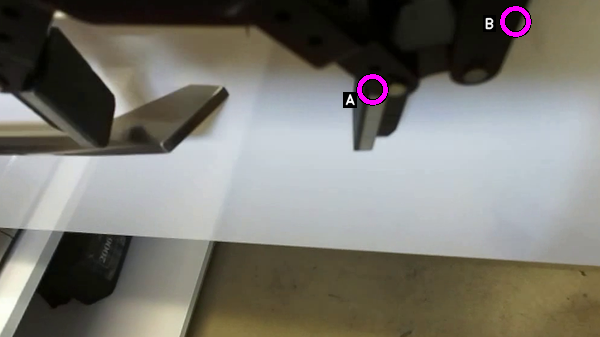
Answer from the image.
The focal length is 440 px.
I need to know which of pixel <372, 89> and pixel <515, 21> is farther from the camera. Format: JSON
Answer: {"answer": "pixel <372, 89>"}
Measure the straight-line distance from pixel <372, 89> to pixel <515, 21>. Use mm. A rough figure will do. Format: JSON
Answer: {"answer_mm": 39}
